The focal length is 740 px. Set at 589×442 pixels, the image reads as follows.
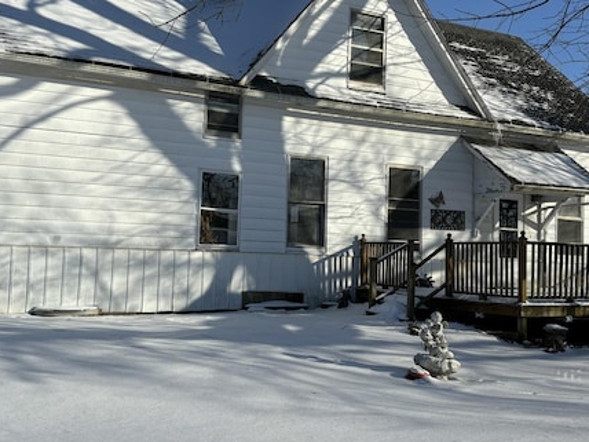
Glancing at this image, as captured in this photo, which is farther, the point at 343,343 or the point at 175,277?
the point at 175,277

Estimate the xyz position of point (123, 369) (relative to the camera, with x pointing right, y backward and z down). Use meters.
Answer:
(-1.57, -6.80, 1.36)

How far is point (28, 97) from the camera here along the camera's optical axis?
1206 cm

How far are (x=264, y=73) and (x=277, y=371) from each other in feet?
26.4

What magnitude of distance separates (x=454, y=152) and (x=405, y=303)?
15.2ft

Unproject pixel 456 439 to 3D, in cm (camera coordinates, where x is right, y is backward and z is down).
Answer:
(111, -516, 150)

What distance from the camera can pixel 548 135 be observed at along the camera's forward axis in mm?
16909

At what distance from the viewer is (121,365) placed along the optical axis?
6.98m

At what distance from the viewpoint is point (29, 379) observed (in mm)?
6172

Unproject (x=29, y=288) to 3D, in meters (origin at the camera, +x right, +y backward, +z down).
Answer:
(-4.32, -12.03, 1.10)

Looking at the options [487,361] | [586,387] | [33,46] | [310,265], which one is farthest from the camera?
[310,265]

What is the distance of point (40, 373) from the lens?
6395mm

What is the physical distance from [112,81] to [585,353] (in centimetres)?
878

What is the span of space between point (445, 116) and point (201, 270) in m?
6.07

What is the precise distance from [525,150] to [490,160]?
1.75 metres

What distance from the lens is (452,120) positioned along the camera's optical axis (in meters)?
15.7

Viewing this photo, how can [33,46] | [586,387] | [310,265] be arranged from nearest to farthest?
[586,387]
[33,46]
[310,265]

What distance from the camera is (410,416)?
5.90 m

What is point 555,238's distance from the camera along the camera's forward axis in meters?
17.4

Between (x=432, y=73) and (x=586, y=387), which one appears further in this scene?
(x=432, y=73)

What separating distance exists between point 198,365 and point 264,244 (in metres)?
7.00

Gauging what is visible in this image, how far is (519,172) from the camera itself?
1526 centimetres
